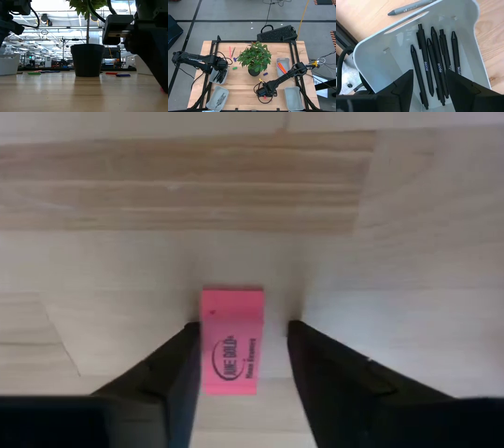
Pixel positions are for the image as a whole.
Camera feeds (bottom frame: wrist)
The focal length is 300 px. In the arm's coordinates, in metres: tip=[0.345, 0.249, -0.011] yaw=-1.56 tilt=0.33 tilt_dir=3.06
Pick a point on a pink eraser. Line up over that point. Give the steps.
Pink eraser: at (232, 336)
Where the gripper would land: (244, 332)
Gap right in the picture ≈ -0.004 m
Gap up in the picture ≈ 0.007 m
Picture right, in the arm's axes = (cos(yaw), sin(yaw)) = (cos(-1.56), sin(-1.56)) = (0.011, -1.000)
Picture up, in the arm's axes = (-sin(yaw), cos(yaw)) = (1.000, 0.011)
Move = gap right * picture right + gap up * picture up = -0.004 * (0.011, -1.000) + 0.007 * (1.000, 0.011) = (0.007, 0.004) m
Goal = tip + move = (0.345, 0.249) + (0.007, 0.004) = (0.352, 0.253) m
Distance to move = sqrt(0.007^2 + 0.004^2) = 0.008 m
Lined up already (within 0.02 m)? 0.008 < 0.02, so yes
